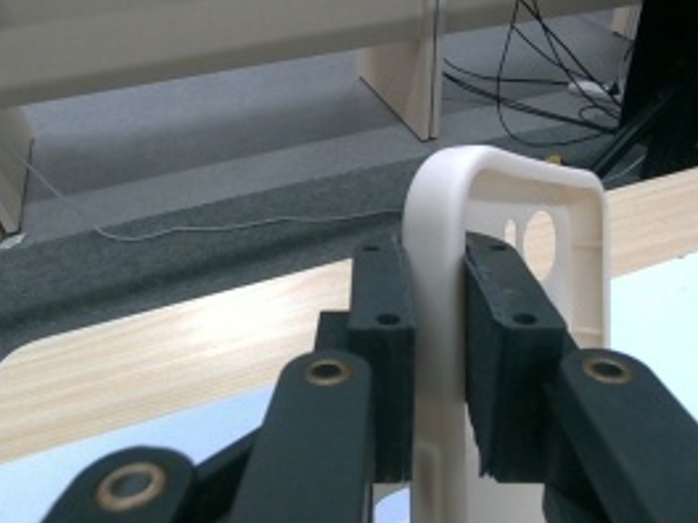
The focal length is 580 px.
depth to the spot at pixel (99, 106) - 222.3 cm.
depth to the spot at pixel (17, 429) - 30.7 cm.
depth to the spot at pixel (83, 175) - 184.4 cm.
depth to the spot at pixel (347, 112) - 200.7 cm.
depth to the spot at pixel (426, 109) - 172.4 cm.
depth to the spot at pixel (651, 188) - 43.1 cm.
